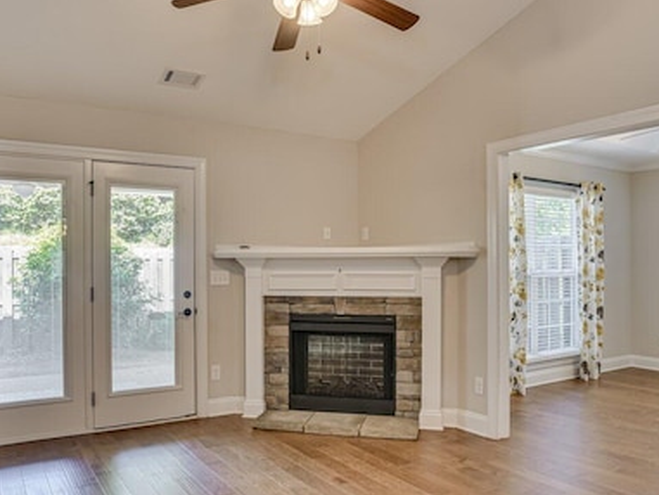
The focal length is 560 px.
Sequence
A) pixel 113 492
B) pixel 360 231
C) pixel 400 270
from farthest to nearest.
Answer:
pixel 360 231 → pixel 400 270 → pixel 113 492

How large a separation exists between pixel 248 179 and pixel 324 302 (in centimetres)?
126

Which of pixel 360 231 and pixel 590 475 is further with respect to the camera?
pixel 360 231

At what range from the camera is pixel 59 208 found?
158 inches

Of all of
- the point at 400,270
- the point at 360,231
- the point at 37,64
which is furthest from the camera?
the point at 360,231

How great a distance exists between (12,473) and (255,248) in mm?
2294

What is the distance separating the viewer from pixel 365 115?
5.00 m

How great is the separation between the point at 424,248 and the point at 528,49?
1.53 m

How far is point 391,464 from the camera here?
11.7ft

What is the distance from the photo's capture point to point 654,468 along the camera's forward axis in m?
3.59

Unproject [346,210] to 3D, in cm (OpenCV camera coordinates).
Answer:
(16, -36, 541)

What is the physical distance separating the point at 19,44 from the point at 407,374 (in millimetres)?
3567

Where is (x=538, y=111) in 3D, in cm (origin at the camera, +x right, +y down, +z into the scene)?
(139, -90, 383)

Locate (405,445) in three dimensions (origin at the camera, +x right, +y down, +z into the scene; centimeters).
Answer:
(53, 139, 393)

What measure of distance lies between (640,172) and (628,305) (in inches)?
64.5

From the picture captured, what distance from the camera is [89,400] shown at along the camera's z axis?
410cm

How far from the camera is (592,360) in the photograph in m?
6.30

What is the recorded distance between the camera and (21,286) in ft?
12.7

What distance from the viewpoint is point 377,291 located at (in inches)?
177

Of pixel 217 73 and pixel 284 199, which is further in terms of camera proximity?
pixel 284 199

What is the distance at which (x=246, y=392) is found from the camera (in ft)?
15.2

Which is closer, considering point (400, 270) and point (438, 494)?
point (438, 494)

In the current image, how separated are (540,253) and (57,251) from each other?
15.8 feet
